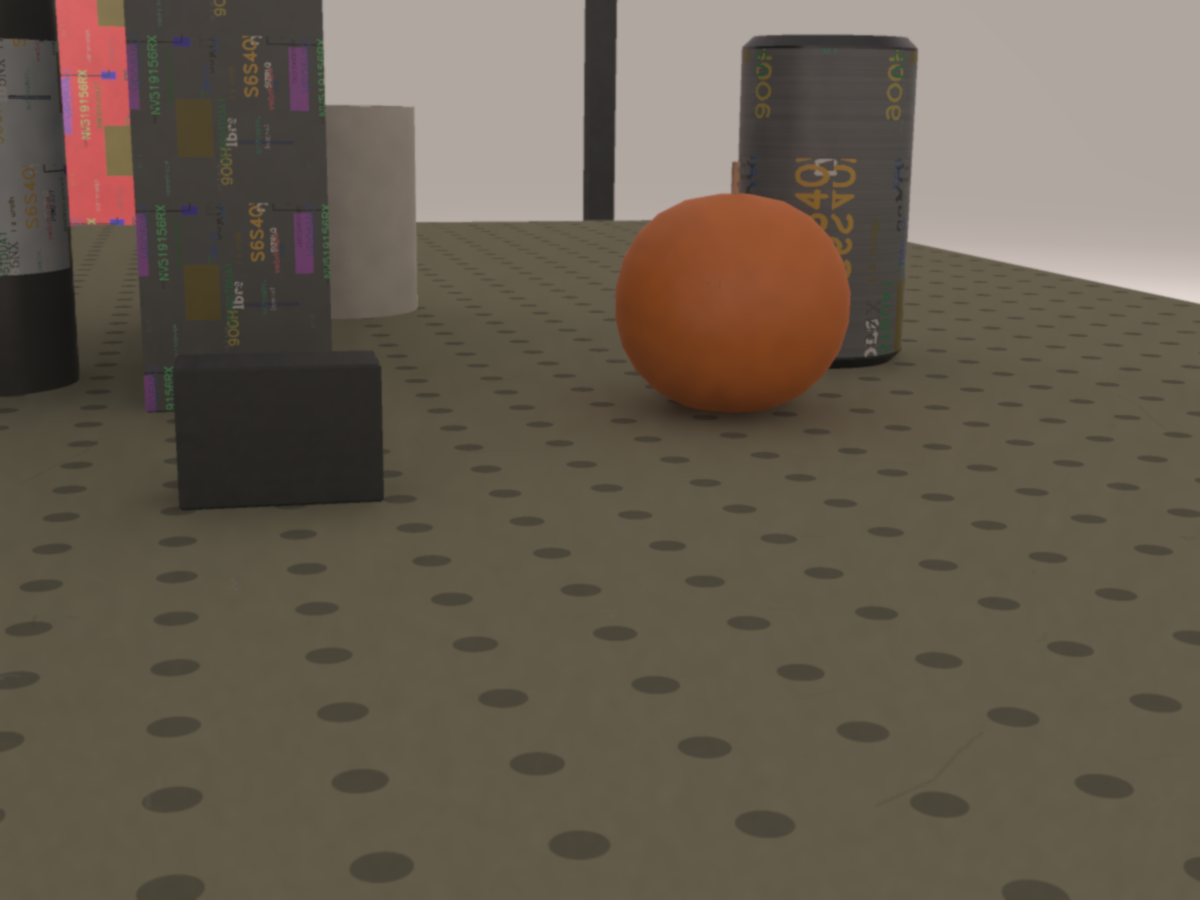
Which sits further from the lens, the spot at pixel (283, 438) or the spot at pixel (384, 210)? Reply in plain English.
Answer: Of the two, the spot at pixel (384, 210) and the spot at pixel (283, 438), the farther is the spot at pixel (384, 210).
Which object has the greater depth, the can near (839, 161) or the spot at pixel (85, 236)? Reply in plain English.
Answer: In terms of distance to the camera, between the can near (839, 161) and the spot at pixel (85, 236) the larger belongs to the spot at pixel (85, 236).
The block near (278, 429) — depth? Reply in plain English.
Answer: The block near (278, 429) appears at a camera distance of 37.6 centimeters.
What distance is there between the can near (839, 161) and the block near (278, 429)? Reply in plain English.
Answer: distance from the can near (839, 161) to the block near (278, 429) is roughly 26.8 centimeters
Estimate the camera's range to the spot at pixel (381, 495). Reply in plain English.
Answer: In this image, the depth of the spot at pixel (381, 495) is roughly 38.5 centimeters.
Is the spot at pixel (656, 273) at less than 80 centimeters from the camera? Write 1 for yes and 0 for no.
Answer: 1
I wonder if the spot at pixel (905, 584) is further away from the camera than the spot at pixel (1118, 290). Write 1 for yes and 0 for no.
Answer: 0
